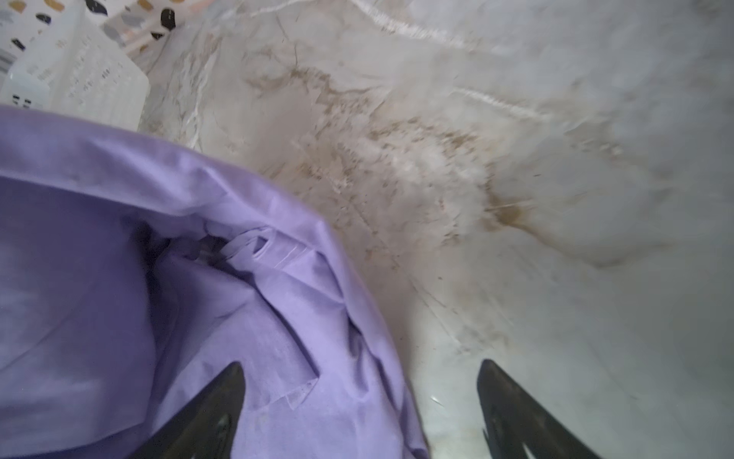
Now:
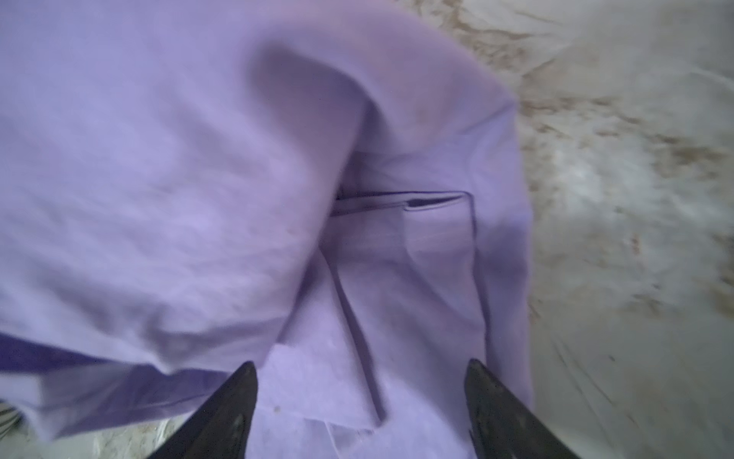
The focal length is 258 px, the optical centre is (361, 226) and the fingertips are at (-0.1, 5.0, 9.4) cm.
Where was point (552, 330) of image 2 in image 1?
[407, 272]
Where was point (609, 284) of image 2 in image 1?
[432, 232]
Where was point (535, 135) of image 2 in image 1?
[381, 151]
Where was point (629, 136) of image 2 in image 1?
[429, 138]
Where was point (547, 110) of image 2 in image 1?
[385, 133]
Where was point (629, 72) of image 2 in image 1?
[424, 99]
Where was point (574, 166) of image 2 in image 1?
[404, 164]
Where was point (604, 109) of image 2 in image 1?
[414, 125]
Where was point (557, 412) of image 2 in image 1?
[417, 322]
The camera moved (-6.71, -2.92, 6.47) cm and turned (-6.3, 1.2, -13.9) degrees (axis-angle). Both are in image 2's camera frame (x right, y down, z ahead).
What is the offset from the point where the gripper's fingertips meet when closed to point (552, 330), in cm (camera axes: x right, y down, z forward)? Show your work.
Match in image 1: (407, 272)
Lens distortion: small
With the camera's turn undone = (407, 272) rotated by (6.3, -1.2, 13.9) degrees = (392, 252)
Disparity in x = 392 − 552 = -160 px
Pixels from centre = 392 − 361 = 31 px
Depth = (focal length × move right − pixels from centre × move ahead) / disparity = (258 × (-6.71) − 31 × 6.47) / (-160) = (-1731.18 − 200.57) / (-160) = -1931.75 / (-160) = 12.1 cm
Right of the camera ≈ 9.0 cm
Down from the camera ≈ 4.6 cm
Offset = (right, down, depth) − fingertips = (9.0, 4.6, 12.1) − (-0.1, 5.0, 9.4) = (9.1, -0.4, 2.7) cm
Would the fingertips close on that exact spot? no
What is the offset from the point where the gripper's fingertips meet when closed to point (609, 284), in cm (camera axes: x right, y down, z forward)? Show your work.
Match in image 1: (432, 232)
Lens distortion: small
With the camera's turn undone = (432, 232) rotated by (6.3, -1.2, 13.9) degrees = (426, 220)
Disparity in x = 426 − 609 = -183 px
Pixels from centre = 426 − 361 = 65 px
Depth = (focal length × move right − pixels from centre × move ahead) / disparity = (258 × (-6.71) − 65 × 6.47) / (-183) = (-1731.18 − 420.55) / (-183) = -2151.73 / (-183) = 11.8 cm
Right of the camera = (x − centre x) × depth / focal length = (609 − 361) × 11.8 / 258 = 11.3 cm
Down from the camera = (y − centre y) × depth / focal length = (284 − 226) × 11.8 / 258 = 2.7 cm
Offset = (right, down, depth) − fingertips = (11.3, 2.7, 11.8) − (-0.1, 5.0, 9.4) = (11.4, -2.3, 2.4) cm
Would the fingertips close on that exact spot? no
